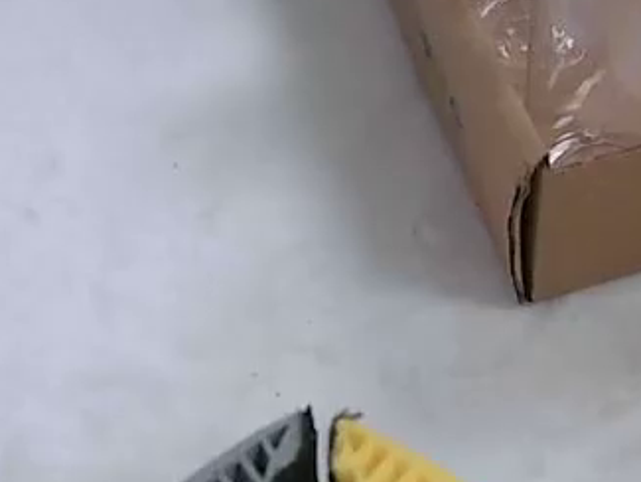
> Which is at a greater distance from the camera, pixel (62,160) or pixel (478,105)?
pixel (62,160)
> Can you tell how far pixel (200,129) is from the camera? Use cm. No need to be exact.
27cm
> distance from camera to pixel (338,344)? Use cm. No need to be exact.
22cm
> Let me check the distance from pixel (103,401) to pixel (62,160). Use cm. No need to be exact.
8cm
> camera to pixel (101,405) distance pls
Use cm. No need to be exact.
22cm
> How far from pixel (338,344) is pixel (478,105)? Use cm. No need to be exact.
7cm
